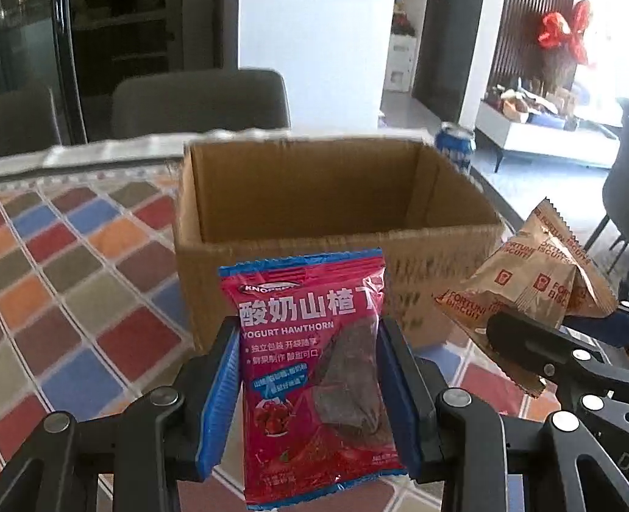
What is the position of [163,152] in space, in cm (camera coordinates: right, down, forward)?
(-27.1, -18.2, 61.5)

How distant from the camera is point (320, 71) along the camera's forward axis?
1.349 m

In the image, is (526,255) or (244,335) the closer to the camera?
(244,335)

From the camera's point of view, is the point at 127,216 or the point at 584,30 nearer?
the point at 127,216

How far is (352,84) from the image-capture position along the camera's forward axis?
4.640 ft

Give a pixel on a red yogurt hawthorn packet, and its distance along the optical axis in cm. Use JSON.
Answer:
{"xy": [314, 379], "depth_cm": 10.9}

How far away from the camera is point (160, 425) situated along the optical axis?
0.230ft

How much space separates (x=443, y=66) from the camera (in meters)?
2.956

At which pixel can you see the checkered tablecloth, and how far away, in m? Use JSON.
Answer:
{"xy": [10, 318], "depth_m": 0.314}

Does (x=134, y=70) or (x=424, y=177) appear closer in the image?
(x=424, y=177)

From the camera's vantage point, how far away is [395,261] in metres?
0.246

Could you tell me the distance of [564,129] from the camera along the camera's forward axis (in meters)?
2.094

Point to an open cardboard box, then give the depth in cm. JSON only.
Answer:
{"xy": [339, 214], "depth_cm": 39.0}

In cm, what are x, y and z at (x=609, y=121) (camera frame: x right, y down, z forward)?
(273.0, -117.9, 248.4)

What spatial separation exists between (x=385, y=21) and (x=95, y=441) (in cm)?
155.5

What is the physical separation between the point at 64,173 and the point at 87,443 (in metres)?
0.653

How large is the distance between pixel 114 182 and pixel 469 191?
516 mm

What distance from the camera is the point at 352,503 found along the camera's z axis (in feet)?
0.770

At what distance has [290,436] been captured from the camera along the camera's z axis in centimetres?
10.5

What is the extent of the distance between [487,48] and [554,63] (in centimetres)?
53.8
